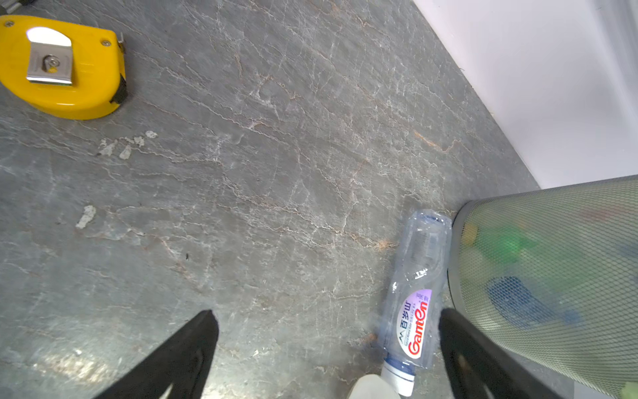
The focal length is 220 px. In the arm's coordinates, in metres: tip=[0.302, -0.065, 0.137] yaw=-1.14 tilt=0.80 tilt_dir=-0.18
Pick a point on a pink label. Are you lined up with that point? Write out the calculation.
Pink label: at (413, 315)
Spot straight below the gripper: (248, 278)
Error right in the picture ≈ 0.153 m
Error up in the picture ≈ -0.040 m
Picture right, in the arm's axes = (cos(yaw), sin(yaw)) = (cos(-1.14), sin(-1.14)) = (0.418, -0.909)
Picture up, in the arm's axes = (-sin(yaw), cos(yaw)) = (0.909, 0.418)
Move = error right × picture right + error up × picture up = 0.153 × (0.418, -0.909) + (-0.040) × (0.909, 0.418) = (0.028, -0.156) m
New position = tip + move = (0.302, -0.065) + (0.028, -0.156) = (0.330, -0.221) m
Length of the move = √(0.028² + (-0.156)²) = 0.158 m
Lined up (within 0.02 m)? 0.158 ≥ 0.02, so no
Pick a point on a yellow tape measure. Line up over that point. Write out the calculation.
Yellow tape measure: at (63, 63)
Spot straight below the gripper: (248, 278)
Error right in the picture ≈ -0.124 m
Error up in the picture ≈ 0.134 m
Picture right, in the arm's axes = (cos(yaw), sin(yaw)) = (cos(-1.14), sin(-1.14)) = (0.418, -0.909)
Picture up, in the arm's axes = (-sin(yaw), cos(yaw)) = (0.909, 0.418)
Move = error right × picture right + error up × picture up = -0.124 × (0.418, -0.909) + 0.134 × (0.909, 0.418) = (0.070, 0.169) m
New position = tip + move = (0.302, -0.065) + (0.070, 0.169) = (0.372, 0.104) m
Length of the move = √(0.070² + 0.169²) = 0.183 m
Lined up before the move (within 0.02 m)? 0.183 ≥ 0.02, so no
